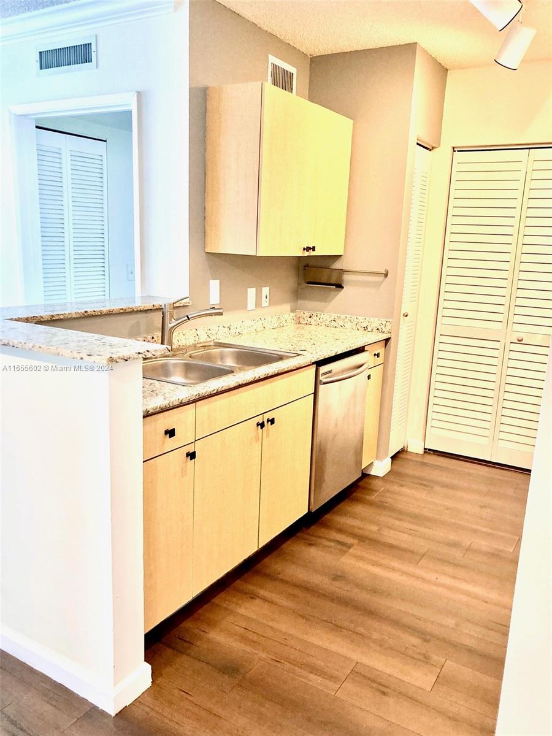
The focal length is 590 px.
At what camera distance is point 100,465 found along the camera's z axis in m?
1.68

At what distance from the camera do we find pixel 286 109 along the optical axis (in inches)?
113

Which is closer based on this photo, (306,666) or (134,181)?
(306,666)

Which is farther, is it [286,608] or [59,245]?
[59,245]

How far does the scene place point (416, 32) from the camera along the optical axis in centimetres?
312

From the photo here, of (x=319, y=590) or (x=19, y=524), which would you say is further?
(x=319, y=590)

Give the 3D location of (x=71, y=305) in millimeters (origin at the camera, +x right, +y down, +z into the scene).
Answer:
(-851, -259, 2438)

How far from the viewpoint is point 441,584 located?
264cm

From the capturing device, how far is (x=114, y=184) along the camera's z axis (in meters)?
4.76

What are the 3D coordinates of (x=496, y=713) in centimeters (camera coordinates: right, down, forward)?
(72, 112, 190)

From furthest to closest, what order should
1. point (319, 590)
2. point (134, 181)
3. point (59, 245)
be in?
point (59, 245) → point (134, 181) → point (319, 590)

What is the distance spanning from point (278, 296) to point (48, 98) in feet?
5.71

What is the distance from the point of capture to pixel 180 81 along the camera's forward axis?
277cm

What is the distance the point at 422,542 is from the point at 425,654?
2.82 feet

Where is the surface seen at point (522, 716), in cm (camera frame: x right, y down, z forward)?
(43, 60, 101)

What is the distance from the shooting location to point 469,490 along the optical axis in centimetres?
367

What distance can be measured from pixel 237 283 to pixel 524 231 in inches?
74.7

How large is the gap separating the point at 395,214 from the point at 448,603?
2.20 metres

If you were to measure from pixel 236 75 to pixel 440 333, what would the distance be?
2.17m

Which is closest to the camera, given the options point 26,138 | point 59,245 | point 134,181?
point 134,181

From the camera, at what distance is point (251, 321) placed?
3.49 metres

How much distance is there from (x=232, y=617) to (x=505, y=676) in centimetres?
147

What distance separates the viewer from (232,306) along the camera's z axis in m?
3.30
